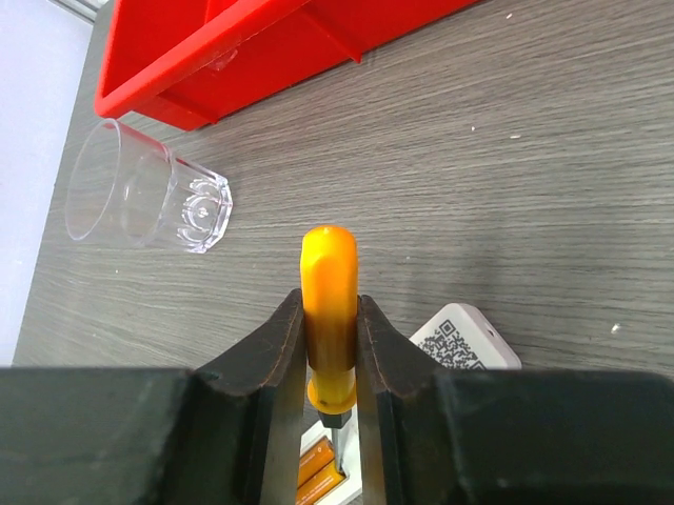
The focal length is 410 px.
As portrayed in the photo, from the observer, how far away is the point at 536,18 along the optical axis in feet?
0.62

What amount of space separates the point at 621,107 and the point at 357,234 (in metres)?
0.13

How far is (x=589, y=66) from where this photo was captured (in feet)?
0.56

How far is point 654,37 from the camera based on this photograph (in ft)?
0.52

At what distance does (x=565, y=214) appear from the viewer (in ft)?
0.54

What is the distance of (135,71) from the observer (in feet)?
1.11

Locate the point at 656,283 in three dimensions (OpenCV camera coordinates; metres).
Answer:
(0.111, 0.011, 0.142)

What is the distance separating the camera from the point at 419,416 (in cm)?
3.5

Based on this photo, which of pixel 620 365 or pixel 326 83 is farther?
pixel 326 83

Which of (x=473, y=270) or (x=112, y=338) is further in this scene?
(x=112, y=338)

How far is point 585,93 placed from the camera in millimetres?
169

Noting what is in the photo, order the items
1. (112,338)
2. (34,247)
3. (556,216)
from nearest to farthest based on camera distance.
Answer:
(556,216), (112,338), (34,247)

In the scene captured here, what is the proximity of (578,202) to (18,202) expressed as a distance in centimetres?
75.9

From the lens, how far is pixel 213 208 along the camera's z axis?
302 mm

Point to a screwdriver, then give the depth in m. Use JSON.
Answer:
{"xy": [328, 285], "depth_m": 0.109}

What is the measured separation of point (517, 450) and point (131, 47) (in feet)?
1.33

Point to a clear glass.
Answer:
(142, 199)

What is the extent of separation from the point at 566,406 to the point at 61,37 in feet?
2.89

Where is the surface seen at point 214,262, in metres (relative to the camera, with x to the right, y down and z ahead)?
(-0.095, 0.008, 0.314)
